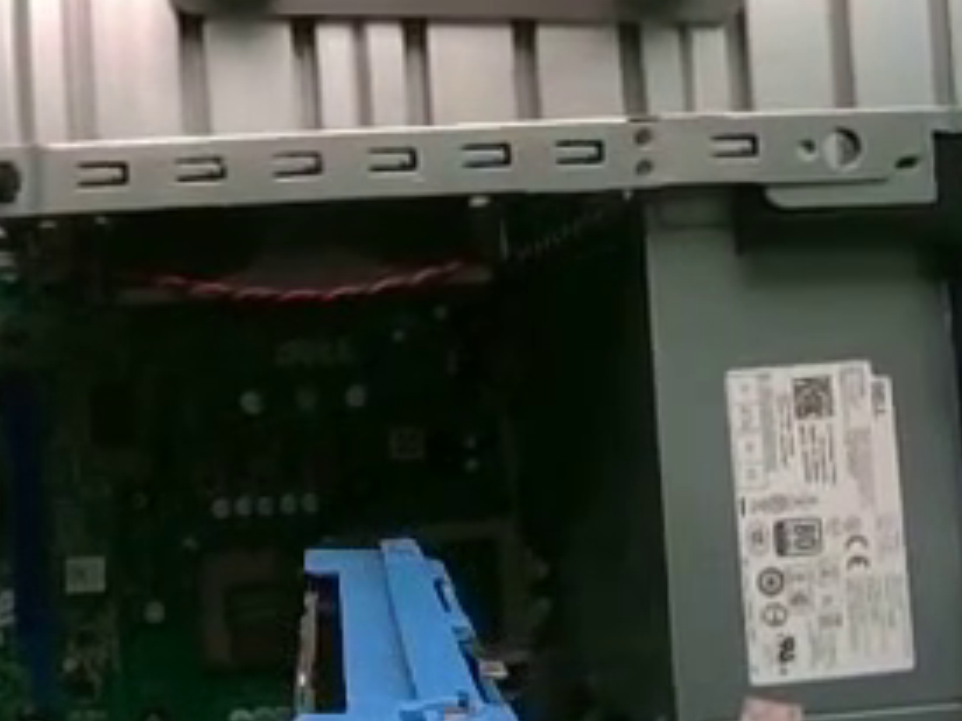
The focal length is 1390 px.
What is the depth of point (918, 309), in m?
0.34
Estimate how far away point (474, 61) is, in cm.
49.9
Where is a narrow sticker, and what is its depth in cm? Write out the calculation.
Position in the image: (809, 428)
Edge pixels: (807, 364), (833, 678)
Apparent span = √((833 − 807)² + (678 − 364)²) = 315 px
Real span ≈ 7.8 cm
Distance = focal length × real span / apparent span = 1390 × 7.8 / 315 = 34.4 cm
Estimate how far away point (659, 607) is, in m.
0.35
